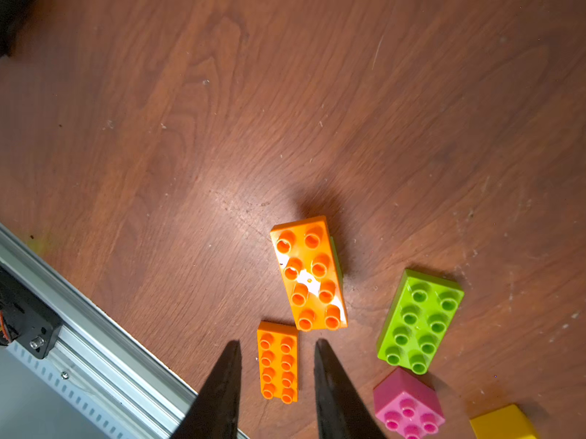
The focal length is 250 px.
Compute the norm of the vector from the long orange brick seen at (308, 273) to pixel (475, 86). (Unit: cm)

12 cm

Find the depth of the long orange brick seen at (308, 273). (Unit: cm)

14 cm

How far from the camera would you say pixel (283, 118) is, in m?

0.15 m

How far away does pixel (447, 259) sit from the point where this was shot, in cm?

15 cm

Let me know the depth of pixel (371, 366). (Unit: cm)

19 cm

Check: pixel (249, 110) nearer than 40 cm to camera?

yes

